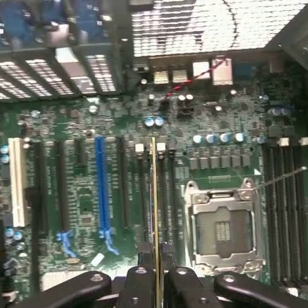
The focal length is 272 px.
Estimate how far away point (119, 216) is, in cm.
27.1
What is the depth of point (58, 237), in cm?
26.1
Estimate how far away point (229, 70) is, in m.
0.243
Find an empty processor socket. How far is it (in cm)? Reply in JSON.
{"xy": [222, 231], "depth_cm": 26.8}
